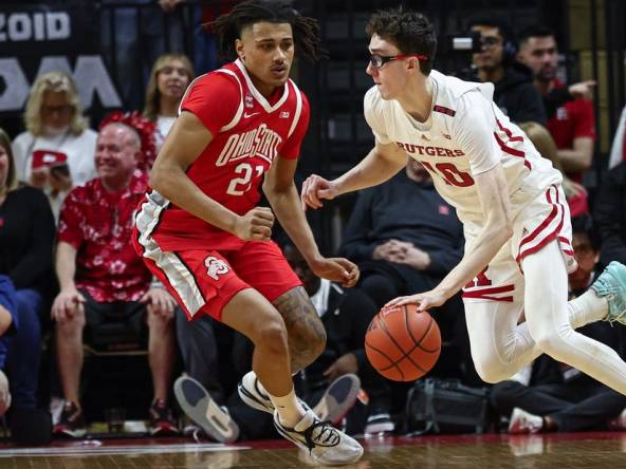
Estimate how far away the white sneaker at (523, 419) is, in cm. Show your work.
Opposite edges: (508, 421), (544, 421)
True size across the view ≈ 19.7 cm
Apparent size = 544 − 508 = 36 px
Focal length ≈ 2480 px
Depth = focal length × true size ÷ apparent size = 2480 × 19.7 ÷ 36 = 1357.1 cm
